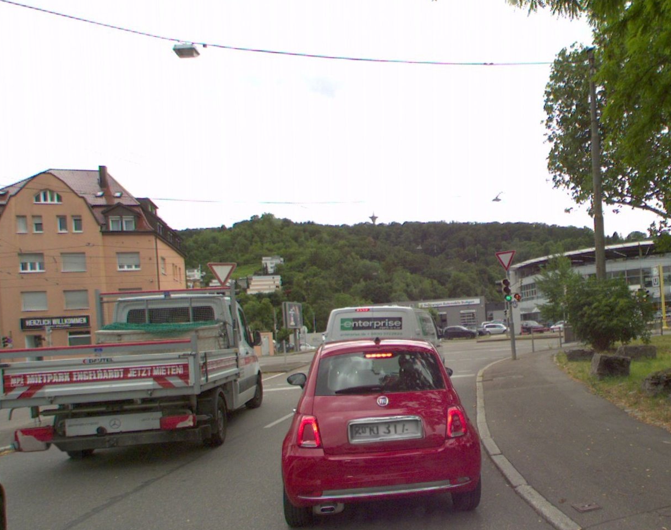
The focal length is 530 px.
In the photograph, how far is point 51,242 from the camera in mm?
52096

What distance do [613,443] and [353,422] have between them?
3.56 m

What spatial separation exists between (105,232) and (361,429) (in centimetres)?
5210

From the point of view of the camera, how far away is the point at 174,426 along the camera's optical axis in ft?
22.7

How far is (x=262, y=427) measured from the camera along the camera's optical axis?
9.11 meters

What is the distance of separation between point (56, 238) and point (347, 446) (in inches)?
2096

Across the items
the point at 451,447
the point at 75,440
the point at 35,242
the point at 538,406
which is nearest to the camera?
the point at 451,447

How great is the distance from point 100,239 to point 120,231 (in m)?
1.70

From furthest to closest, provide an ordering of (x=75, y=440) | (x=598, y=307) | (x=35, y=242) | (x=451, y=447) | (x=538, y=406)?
(x=35, y=242), (x=598, y=307), (x=538, y=406), (x=75, y=440), (x=451, y=447)

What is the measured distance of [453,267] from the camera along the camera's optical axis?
38772 millimetres

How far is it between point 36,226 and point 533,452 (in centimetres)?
5862

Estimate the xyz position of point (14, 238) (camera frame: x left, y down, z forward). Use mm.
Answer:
(25297, -1611, 52003)

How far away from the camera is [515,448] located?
18.9ft

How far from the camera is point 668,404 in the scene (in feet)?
22.6

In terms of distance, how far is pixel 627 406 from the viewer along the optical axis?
24.7 feet

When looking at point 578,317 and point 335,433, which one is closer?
point 335,433

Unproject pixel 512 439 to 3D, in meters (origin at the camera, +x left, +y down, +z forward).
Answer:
(-2.27, 2.20, 6.37)

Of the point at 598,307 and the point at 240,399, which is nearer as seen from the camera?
the point at 240,399

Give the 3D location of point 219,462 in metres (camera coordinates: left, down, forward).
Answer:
(1.37, 2.43, 6.88)

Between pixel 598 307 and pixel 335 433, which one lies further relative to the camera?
pixel 598 307

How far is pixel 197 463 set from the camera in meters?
6.87

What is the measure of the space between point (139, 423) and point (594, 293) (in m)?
15.0

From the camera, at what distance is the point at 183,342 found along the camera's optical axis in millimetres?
8858
